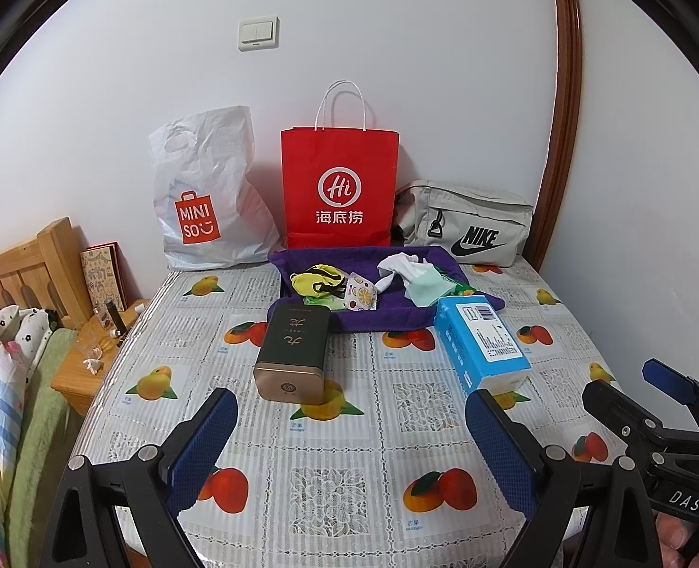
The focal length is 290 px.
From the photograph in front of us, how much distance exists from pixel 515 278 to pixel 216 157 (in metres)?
0.693

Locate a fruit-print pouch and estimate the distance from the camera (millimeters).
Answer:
(358,293), 469 millimeters

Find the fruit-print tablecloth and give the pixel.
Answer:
[337,493]

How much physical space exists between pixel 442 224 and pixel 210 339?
517 millimetres

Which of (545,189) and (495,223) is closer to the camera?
(495,223)

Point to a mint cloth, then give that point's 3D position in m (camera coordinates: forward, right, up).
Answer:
(428, 284), at (0.470, 0.130, -0.001)

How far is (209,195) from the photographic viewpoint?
463mm

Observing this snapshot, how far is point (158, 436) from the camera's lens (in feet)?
0.872

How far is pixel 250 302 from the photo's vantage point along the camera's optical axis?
19.51 inches

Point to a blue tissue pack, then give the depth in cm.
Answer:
[482, 341], 35.9 cm

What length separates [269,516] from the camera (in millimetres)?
213

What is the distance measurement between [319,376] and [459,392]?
0.198 m

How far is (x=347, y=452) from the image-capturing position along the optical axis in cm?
28.4

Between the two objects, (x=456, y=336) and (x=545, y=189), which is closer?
(x=456, y=336)

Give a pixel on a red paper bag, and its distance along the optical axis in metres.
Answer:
(340, 185), 0.562 metres

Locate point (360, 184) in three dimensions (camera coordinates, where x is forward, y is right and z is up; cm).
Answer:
(56.3, 2.2, 20.1)

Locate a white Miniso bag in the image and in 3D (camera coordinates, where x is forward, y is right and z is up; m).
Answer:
(209, 193), at (0.462, -0.249, 0.165)

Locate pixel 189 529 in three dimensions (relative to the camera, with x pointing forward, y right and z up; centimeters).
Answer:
(18.1, -16.6, -24.4)

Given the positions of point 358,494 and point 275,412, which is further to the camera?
point 275,412

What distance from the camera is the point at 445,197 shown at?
0.597m

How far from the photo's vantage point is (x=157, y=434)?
267mm

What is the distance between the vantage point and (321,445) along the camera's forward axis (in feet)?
0.953

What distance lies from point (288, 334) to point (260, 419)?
0.111 metres
